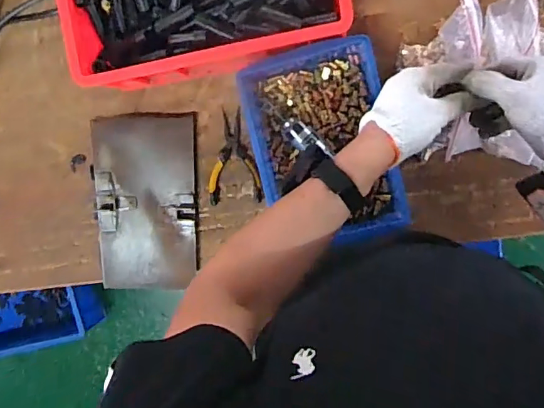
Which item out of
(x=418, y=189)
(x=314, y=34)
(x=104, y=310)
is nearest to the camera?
(x=314, y=34)

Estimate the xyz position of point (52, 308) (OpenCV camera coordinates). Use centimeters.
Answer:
(-79.6, 38.2, 178.3)

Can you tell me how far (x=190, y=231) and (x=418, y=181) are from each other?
0.395m

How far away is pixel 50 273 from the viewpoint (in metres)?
0.935

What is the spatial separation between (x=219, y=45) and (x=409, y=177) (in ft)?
1.210

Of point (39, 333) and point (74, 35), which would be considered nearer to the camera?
point (74, 35)

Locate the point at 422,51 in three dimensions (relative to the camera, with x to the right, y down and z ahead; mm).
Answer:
(224, -227, 730)

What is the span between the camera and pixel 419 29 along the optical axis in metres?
0.794

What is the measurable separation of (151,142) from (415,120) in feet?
1.581

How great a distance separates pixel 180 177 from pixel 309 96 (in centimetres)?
25.9

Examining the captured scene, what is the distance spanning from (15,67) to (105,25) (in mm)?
231

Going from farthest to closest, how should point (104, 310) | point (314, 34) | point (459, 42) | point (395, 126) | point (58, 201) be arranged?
point (104, 310) > point (58, 201) > point (314, 34) > point (459, 42) > point (395, 126)

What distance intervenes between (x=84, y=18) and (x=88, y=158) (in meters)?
0.251

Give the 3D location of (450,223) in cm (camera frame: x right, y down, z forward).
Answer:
(30.0, 3.2, 82.2)

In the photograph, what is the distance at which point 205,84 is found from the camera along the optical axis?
2.691 feet

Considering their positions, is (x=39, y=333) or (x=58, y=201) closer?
(x=58, y=201)

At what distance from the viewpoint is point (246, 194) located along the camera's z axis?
0.854m

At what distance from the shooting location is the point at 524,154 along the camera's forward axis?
2.147ft

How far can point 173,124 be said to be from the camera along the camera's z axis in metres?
0.833

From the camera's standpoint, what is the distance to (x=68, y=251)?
0.911 meters

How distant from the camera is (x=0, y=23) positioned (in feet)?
2.838

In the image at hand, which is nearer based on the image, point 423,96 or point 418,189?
point 423,96

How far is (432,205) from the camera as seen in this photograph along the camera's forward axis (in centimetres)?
81.5
